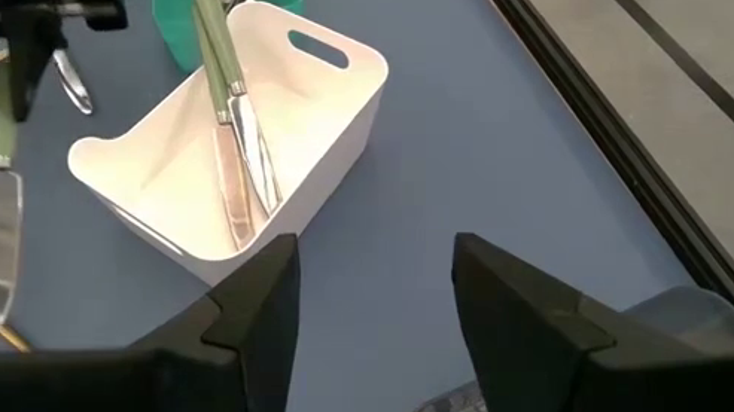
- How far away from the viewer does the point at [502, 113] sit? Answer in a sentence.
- Seen from the camera, the point at [502, 113] lies at a depth of 43.9 cm.
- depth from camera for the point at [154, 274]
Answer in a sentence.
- The distance from the camera to the point at [154, 274] is 33.7 cm.
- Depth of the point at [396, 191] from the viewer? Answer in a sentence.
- The camera sees the point at [396, 191] at a depth of 38.8 cm.
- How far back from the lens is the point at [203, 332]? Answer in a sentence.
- Measured from the camera, the point at [203, 332] is 6.4 cm away.
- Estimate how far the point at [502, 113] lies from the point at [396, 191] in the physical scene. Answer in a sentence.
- The distance separating the point at [396, 191] and the point at [502, 113] is roughly 13.0 cm.
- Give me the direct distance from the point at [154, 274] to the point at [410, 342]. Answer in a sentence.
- The 3D distance between the point at [154, 274] and the point at [410, 342] comes to 18.5 cm.
